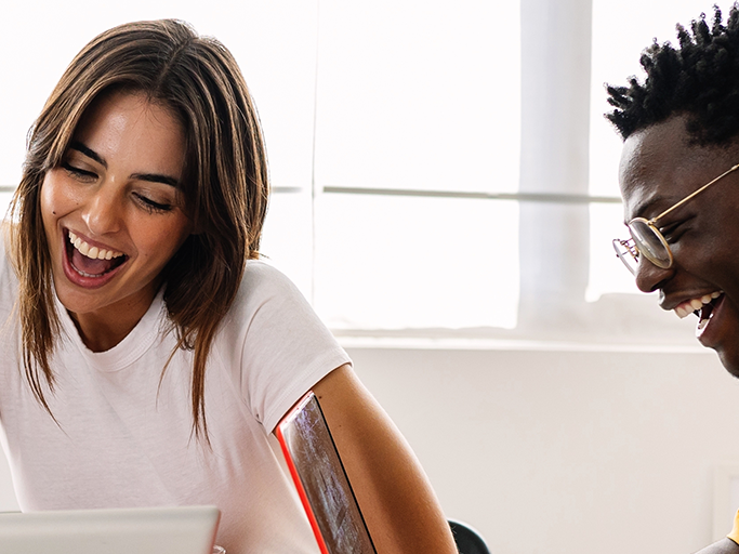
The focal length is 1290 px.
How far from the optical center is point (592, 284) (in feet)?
9.65

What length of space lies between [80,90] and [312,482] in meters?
0.56

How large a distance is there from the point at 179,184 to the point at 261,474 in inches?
16.7

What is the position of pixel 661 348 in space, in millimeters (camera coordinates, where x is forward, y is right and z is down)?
(2921, 676, 166)

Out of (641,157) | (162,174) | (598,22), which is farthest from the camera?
(598,22)

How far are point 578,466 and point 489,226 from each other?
0.59 metres

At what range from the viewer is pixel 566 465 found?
9.69 feet

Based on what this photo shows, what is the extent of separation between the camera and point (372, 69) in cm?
289

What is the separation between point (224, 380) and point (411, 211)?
49.6 inches

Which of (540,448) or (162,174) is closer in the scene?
(162,174)

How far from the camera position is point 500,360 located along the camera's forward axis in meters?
2.94

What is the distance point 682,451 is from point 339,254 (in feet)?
2.99

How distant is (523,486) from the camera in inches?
117

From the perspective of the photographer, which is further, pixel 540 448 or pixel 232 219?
pixel 540 448

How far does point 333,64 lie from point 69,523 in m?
1.92

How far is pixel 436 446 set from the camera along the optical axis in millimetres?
2981

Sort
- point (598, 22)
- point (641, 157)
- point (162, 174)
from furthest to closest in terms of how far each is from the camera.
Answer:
point (598, 22)
point (162, 174)
point (641, 157)

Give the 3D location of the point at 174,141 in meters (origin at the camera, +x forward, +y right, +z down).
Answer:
(1.62, -0.24, -0.17)

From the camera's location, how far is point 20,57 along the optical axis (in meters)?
2.97

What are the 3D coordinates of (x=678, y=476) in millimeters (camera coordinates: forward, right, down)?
(2921, 716, 462)

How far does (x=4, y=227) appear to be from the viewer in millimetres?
1821

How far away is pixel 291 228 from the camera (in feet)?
9.69

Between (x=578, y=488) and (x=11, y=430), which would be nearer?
(x=11, y=430)
